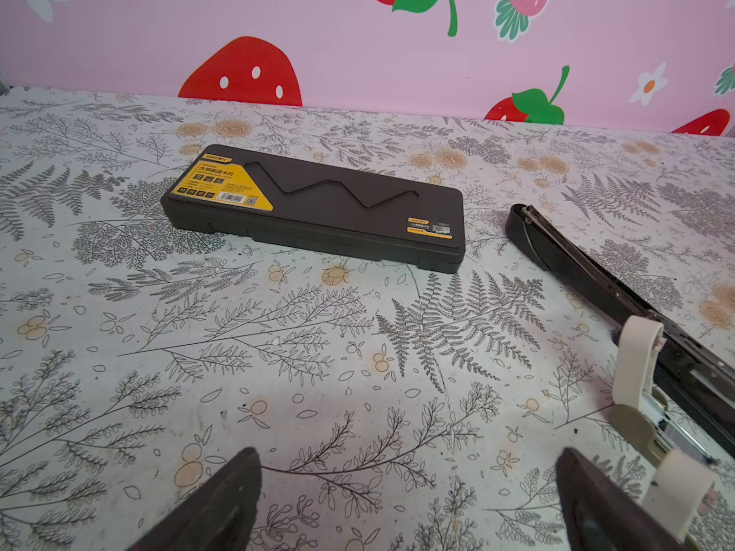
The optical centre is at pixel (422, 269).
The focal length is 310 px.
Q: from the fingertips to the yellow label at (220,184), what's the x, y, z offset in cm? axes are x right, y up, z backward.
A: (-16.0, 13.1, -16.9)
